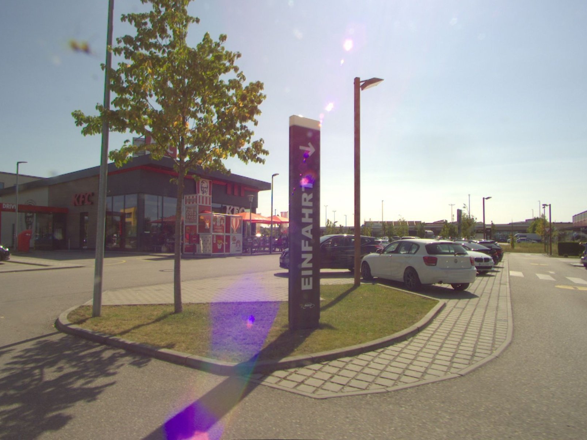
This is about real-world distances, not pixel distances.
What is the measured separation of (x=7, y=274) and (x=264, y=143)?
10634 millimetres

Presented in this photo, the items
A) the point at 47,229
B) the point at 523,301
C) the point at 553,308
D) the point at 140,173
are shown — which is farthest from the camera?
the point at 47,229

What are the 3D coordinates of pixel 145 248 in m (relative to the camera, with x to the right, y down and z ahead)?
(-10.40, 1.94, 24.84)

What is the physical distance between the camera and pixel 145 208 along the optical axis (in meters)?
25.4

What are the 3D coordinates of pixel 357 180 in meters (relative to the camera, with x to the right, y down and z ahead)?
(1.84, -1.11, 10.56)

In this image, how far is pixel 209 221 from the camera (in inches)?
869

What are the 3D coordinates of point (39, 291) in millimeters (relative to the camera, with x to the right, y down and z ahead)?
(-6365, 1718, 8696)

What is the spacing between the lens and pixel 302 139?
5.31 meters

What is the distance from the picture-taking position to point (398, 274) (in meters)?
11.0

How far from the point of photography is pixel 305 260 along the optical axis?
17.2 ft

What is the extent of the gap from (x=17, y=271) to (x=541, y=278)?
67.0 feet

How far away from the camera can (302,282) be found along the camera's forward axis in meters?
5.21

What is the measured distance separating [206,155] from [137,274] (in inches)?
305

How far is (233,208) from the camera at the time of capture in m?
33.8

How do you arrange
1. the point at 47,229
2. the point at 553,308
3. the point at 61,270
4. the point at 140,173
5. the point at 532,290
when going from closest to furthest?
the point at 553,308, the point at 532,290, the point at 61,270, the point at 140,173, the point at 47,229

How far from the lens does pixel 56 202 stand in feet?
101

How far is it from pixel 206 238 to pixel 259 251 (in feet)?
29.7

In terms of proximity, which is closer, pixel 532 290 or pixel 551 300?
pixel 551 300

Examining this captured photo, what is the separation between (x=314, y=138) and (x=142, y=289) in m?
6.88

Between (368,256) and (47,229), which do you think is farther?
(47,229)

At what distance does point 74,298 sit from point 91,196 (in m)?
23.5

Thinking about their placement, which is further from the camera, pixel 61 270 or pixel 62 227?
pixel 62 227

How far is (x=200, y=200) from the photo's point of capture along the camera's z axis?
22732 millimetres
